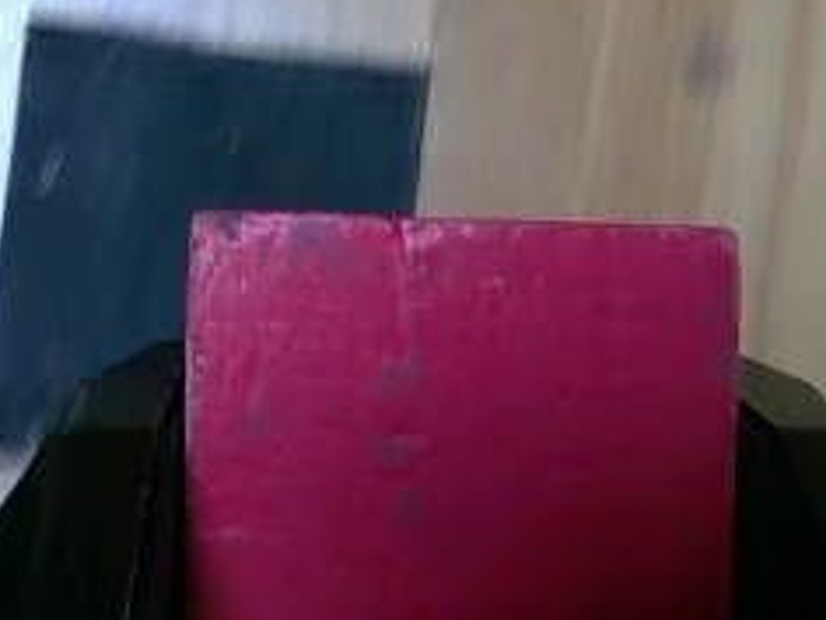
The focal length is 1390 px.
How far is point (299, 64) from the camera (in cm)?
16.8
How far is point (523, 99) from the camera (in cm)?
17.0
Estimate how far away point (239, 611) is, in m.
0.10
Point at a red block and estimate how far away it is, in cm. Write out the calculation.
Pixel: (463, 481)
Endpoints: (185, 486), (730, 505)
Apparent size = sqrt((730 - 185)^2 + (505 - 486)^2) = 545 px
Physical size ≈ 3.8 cm
Depth = focal length * physical size / apparent size = 1390 * 3.8 / 545 = 9.7 cm
